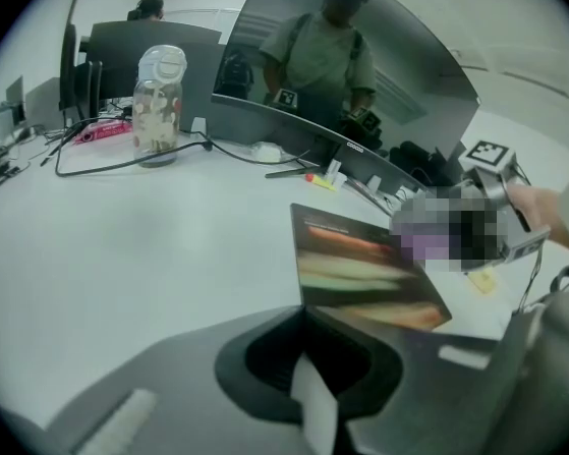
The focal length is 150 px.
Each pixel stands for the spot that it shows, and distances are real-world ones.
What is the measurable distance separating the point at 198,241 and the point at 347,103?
34.3 cm

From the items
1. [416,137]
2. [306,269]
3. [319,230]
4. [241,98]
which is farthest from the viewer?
[416,137]

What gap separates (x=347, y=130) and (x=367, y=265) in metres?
0.275

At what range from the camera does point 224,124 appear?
1.175 feet

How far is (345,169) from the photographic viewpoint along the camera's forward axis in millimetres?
440

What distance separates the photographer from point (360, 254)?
183mm

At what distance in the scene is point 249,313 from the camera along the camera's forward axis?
0.102m

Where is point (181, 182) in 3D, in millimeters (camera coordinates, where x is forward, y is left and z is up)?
(197, 148, 64)

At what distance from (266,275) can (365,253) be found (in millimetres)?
140

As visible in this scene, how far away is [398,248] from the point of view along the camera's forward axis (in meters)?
0.228

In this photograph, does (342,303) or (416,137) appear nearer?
(342,303)

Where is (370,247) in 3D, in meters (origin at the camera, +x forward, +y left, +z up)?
(0.204, -0.125, -0.030)

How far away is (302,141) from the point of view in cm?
38.2

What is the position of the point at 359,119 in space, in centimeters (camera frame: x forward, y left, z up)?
(25.9, -15.1, 22.7)

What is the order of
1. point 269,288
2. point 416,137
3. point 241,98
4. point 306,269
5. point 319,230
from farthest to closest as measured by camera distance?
point 416,137, point 241,98, point 319,230, point 306,269, point 269,288

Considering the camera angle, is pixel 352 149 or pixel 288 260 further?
pixel 352 149

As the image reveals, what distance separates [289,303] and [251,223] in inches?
3.88

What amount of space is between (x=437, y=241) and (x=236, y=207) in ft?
0.881

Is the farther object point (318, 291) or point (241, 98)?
point (241, 98)

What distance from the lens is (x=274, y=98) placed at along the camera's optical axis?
0.783 feet

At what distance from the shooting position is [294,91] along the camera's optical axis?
22.9cm

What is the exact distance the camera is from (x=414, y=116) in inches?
9.28

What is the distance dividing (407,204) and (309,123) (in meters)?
0.233
